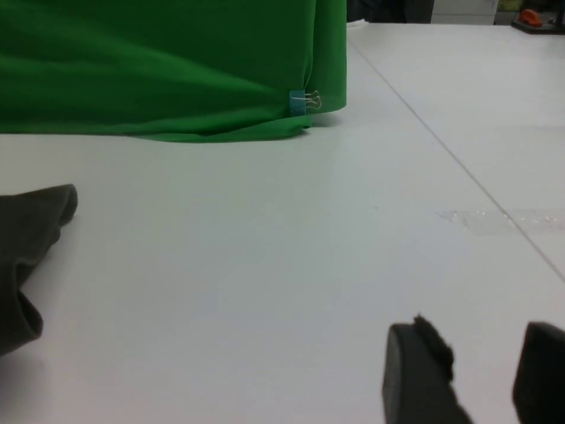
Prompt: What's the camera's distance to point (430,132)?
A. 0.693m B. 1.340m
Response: A.

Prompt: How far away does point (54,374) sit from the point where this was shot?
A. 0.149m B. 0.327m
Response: B.

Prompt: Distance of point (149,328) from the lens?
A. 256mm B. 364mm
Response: B.

